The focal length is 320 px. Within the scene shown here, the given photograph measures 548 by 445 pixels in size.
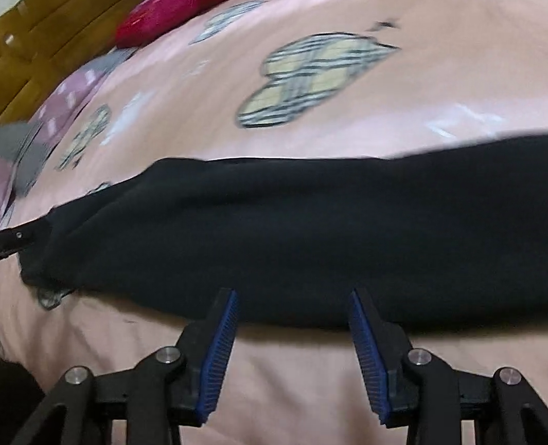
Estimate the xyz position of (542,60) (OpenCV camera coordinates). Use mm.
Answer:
(272, -167, 204)

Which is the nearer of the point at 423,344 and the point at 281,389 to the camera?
the point at 423,344

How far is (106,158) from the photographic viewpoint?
47.9 centimetres

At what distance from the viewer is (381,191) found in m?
0.198

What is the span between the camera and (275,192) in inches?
9.49

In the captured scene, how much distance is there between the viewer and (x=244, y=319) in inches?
7.77

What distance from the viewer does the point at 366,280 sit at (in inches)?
6.84

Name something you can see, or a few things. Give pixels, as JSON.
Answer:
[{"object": "wooden headboard", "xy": [12, 45]}]

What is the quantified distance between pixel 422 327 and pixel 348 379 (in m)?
0.049

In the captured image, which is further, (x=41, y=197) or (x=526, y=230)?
(x=41, y=197)

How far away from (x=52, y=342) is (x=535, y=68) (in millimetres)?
589

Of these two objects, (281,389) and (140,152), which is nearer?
(281,389)

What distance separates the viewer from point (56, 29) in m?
0.954

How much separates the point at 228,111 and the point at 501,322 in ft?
1.168

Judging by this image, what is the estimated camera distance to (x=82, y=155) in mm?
548

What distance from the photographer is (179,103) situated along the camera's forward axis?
46.2cm

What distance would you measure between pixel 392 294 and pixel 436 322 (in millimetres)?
30

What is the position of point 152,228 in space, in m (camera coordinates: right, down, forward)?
(-0.112, 0.006, 0.277)
